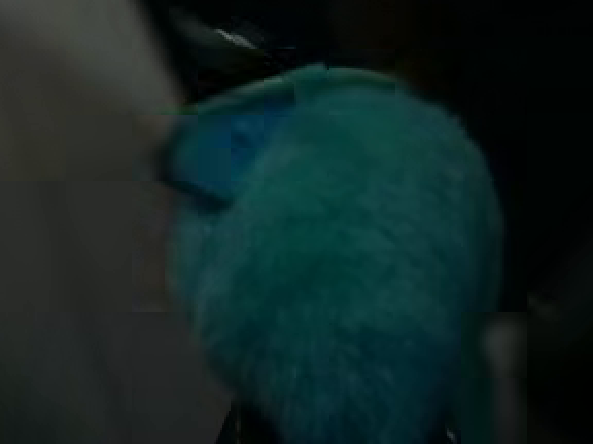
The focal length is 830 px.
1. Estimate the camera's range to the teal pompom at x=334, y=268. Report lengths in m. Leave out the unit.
0.084
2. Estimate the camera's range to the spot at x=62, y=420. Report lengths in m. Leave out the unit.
0.770
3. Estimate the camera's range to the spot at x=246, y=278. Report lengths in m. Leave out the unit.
0.090
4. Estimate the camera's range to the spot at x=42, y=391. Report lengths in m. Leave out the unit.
0.781
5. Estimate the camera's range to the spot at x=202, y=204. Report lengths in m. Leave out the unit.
0.102
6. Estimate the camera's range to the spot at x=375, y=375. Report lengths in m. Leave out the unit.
0.079
